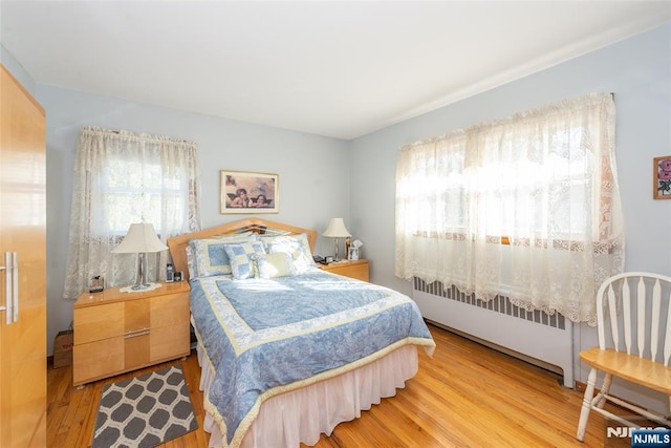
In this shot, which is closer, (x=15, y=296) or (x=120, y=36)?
(x=15, y=296)

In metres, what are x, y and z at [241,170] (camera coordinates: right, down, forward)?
(-1.25, -0.71, 3.61)

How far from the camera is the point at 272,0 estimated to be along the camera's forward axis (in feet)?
5.16

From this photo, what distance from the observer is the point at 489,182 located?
266cm

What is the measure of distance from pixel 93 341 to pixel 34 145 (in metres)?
1.70

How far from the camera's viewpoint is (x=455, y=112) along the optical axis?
9.83 ft

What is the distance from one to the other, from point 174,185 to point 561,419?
4030 mm

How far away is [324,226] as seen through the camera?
4.39 meters

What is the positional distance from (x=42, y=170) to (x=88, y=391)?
182cm

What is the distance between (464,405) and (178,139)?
3810 millimetres

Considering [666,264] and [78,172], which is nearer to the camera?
[666,264]

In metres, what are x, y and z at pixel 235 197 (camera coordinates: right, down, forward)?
(-1.32, -0.34, 3.55)

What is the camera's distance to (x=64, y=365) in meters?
2.51

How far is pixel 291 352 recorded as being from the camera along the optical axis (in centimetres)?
158

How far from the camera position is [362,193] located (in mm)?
4387

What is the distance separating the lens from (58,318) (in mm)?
2617

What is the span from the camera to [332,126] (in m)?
3.89

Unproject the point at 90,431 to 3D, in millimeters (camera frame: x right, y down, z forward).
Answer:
(-1599, 1356, 1764)

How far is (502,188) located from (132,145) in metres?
3.80

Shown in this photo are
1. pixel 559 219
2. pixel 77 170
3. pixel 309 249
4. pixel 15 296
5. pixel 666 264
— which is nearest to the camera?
pixel 15 296

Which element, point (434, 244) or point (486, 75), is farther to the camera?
point (434, 244)

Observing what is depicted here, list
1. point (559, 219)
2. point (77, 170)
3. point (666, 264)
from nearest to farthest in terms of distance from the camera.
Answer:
point (666, 264)
point (559, 219)
point (77, 170)

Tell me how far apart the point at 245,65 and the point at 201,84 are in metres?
0.62
